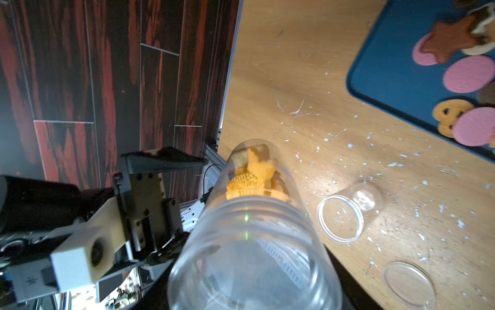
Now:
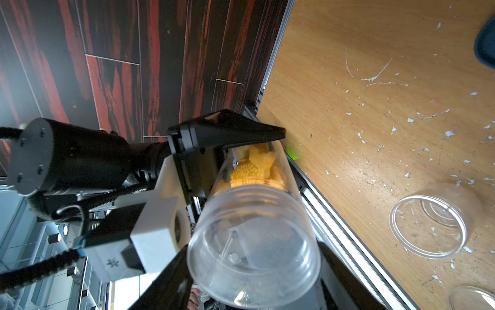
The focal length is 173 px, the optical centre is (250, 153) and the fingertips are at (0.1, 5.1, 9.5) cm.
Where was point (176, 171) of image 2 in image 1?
[117, 207]
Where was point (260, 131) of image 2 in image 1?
[194, 160]
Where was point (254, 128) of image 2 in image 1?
[188, 158]
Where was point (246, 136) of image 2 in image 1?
[180, 164]
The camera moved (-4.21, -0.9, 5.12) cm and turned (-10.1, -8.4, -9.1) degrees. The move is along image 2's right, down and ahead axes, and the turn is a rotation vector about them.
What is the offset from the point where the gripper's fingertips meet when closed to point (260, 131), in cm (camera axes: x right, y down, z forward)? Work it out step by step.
In image 1: (194, 160)
Lens distortion: small
Corrected for the turn = (194, 160) rotated by (10.1, 8.4, 9.1) degrees = (222, 123)
Parallax in x = 222 - 260 = -38 px
Pixels from centre = 222 - 250 = -28 px
Depth = (focal length × move right - pixels from centre × move ahead) / parallax = (173 × (-4.21) - (-28) × 5.12) / (-38) = (-728.33 - (-143.36)) / (-38) = -584.97 / (-38) = 15.4 cm
Right of the camera = (x - centre x) × depth / focal length = (260 - 250) × 15.4 / 173 = 0.9 cm
Down from the camera = (y - centre y) × depth / focal length = (131 - 153) × 15.4 / 173 = -2.0 cm
Offset = (right, down, depth) - fingertips = (0.9, -2.0, 15.4) - (0.1, 5.1, 9.5) = (0.8, -7.1, 5.9) cm
Between the fingers? no
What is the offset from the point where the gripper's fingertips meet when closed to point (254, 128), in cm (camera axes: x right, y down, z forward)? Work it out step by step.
In image 1: (188, 158)
Lens distortion: small
Corrected for the turn = (188, 158) rotated by (10.1, 8.4, 9.1) degrees = (217, 120)
Parallax in x = 217 - 254 = -37 px
Pixels from centre = 217 - 250 = -33 px
Depth = (focal length × move right - pixels from centre × move ahead) / parallax = (173 × (-4.21) - (-33) × 5.12) / (-37) = (-728.33 - (-168.96)) / (-37) = -559.37 / (-37) = 15.1 cm
Right of the camera = (x - centre x) × depth / focal length = (254 - 250) × 15.1 / 173 = 0.3 cm
Down from the camera = (y - centre y) × depth / focal length = (128 - 153) × 15.1 / 173 = -2.2 cm
Offset = (right, down, depth) - fingertips = (0.3, -2.2, 15.1) - (0.1, 5.1, 9.5) = (0.2, -7.3, 5.6) cm
Between the fingers? no
